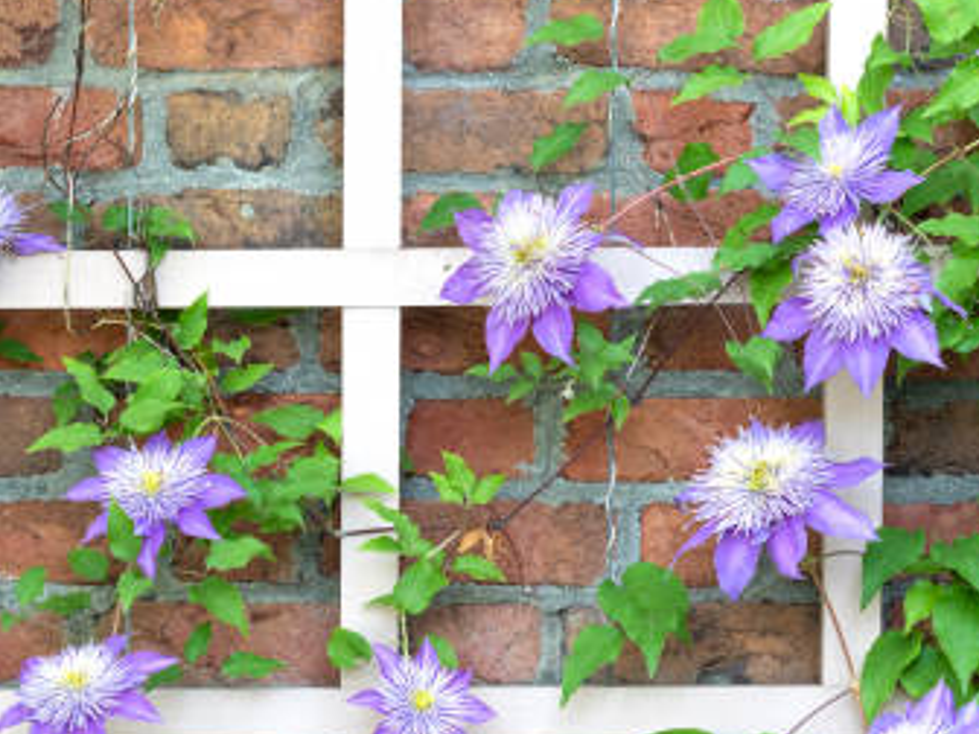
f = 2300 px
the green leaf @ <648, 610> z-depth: 1.672m
